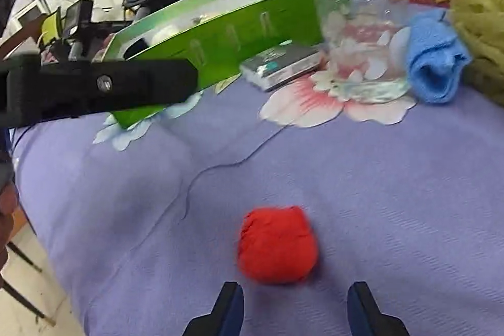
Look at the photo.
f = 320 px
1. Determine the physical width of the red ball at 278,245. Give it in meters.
0.04 meters
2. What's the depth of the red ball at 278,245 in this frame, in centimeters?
16 centimeters
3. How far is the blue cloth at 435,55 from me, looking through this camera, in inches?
8 inches
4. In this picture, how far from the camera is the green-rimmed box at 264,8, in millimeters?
275 millimeters
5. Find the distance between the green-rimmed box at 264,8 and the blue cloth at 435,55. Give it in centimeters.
18 centimeters
